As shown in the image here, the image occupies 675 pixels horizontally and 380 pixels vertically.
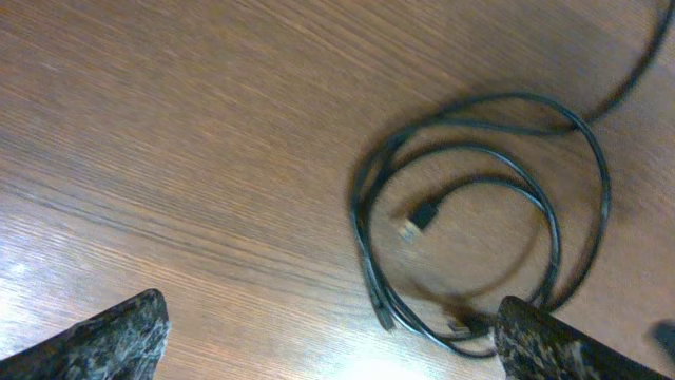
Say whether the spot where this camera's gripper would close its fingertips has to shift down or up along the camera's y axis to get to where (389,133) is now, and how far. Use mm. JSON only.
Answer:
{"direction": "up", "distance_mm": 74}

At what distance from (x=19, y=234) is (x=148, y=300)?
20.3cm

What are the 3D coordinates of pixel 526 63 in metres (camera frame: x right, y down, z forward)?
(0.140, -0.095, 0.253)

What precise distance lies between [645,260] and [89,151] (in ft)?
1.455

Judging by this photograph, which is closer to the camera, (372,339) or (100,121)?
(100,121)

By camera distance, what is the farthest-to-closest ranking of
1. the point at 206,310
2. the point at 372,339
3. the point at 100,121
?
1. the point at 372,339
2. the point at 206,310
3. the point at 100,121

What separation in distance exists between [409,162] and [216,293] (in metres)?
0.167

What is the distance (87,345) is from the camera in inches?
2.51

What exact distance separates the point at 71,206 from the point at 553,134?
1.134 feet

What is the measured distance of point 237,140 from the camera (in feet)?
0.750

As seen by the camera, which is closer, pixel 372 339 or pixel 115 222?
pixel 115 222

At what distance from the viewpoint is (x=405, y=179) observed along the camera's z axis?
0.251m

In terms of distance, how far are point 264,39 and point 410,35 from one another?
100mm

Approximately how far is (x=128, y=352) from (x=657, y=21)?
0.389 meters

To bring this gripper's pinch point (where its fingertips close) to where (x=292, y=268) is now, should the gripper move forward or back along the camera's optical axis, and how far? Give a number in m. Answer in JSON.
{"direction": "forward", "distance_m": 0.151}

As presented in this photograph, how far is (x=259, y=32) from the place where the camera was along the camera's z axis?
221 mm

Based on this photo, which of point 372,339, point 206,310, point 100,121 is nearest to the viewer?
point 100,121

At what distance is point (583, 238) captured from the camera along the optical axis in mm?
283

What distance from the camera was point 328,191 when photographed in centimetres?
24.3

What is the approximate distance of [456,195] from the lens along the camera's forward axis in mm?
259

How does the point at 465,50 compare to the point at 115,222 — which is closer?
the point at 115,222

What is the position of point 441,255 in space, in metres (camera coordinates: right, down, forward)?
(0.079, 0.050, 0.264)

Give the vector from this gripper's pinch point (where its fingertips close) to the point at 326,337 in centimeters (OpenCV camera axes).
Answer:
(-0.8, 7.7, 16.3)

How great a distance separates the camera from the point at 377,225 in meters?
0.252

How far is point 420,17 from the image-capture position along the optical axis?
0.236 meters

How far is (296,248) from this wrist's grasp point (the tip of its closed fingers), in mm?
153

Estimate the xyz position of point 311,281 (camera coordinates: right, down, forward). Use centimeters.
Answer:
(-2.0, 6.6, 25.0)
